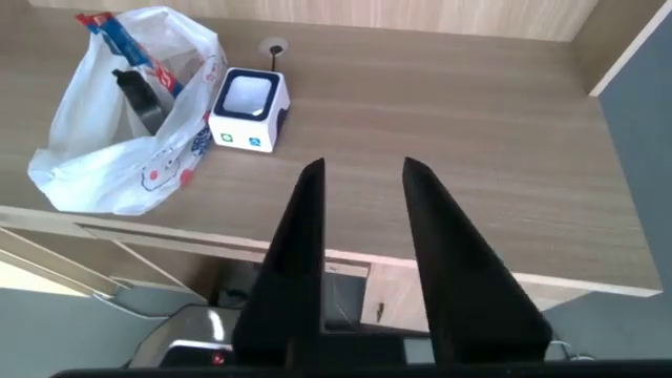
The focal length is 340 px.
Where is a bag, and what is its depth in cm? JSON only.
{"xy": [108, 168], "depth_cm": 41.8}
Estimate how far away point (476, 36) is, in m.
0.659
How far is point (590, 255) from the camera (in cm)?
44.5
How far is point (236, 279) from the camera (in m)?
1.117
